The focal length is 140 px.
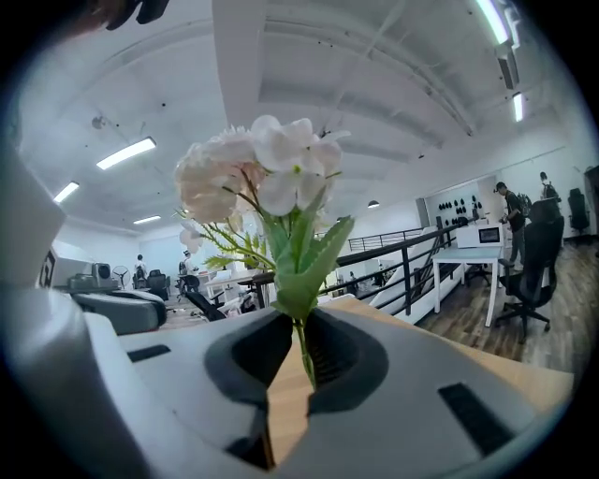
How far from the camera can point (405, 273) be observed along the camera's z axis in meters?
1.362

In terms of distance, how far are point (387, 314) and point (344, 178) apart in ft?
19.243

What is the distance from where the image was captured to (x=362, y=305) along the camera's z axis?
2.589 ft

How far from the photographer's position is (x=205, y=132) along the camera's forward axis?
214.7cm

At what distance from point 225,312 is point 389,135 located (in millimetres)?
5290

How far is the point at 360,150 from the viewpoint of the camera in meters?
3.788

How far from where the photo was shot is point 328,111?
224.4 cm

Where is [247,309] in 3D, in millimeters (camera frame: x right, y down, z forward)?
(-628, 865, 1543)

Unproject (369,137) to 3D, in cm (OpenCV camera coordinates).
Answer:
(191.7, -275.0, 320.5)

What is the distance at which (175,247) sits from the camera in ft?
15.085

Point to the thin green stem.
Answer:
(305, 352)

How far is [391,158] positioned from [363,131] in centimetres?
228.6

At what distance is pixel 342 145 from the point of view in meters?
3.519

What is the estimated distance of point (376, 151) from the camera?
3.866 m

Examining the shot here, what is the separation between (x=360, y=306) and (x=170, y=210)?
690.0 cm
